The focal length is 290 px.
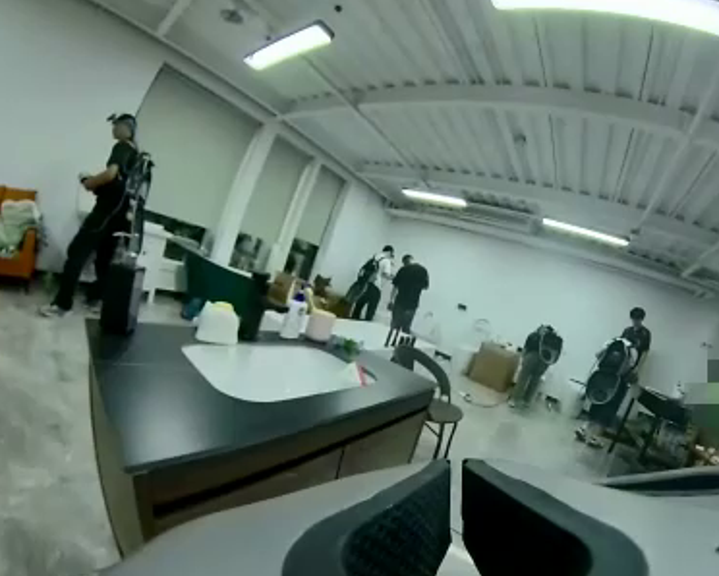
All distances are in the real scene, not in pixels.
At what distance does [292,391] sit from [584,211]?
12.476ft

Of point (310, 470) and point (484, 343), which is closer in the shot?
point (310, 470)

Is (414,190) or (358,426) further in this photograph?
(414,190)

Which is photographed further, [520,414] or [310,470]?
[520,414]

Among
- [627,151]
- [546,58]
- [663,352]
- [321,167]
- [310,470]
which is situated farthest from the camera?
[321,167]

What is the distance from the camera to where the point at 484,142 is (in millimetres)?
2981

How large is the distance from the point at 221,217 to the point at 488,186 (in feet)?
12.16

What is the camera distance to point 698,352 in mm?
2321

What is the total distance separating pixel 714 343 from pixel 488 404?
3.76m

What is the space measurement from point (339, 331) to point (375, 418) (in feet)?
5.09

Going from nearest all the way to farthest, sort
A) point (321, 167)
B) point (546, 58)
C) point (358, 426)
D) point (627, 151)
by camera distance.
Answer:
1. point (358, 426)
2. point (546, 58)
3. point (627, 151)
4. point (321, 167)

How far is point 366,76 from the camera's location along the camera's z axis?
9.001 feet

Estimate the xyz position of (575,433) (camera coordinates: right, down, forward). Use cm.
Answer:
(242.9, 173.0, 250.9)

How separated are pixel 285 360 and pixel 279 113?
4168 millimetres

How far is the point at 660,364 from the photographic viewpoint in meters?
2.69

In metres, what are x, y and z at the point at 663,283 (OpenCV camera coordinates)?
(4.415, -0.199, 2.806)

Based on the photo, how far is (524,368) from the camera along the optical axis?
125.37 inches

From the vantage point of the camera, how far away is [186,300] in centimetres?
358.4

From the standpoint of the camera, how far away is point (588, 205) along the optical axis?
2774 mm

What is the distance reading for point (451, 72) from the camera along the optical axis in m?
2.17

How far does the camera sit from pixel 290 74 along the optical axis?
3181mm

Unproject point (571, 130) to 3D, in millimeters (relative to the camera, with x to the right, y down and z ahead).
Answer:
(1792, -1518, 2031)

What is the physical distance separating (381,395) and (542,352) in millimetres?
3239
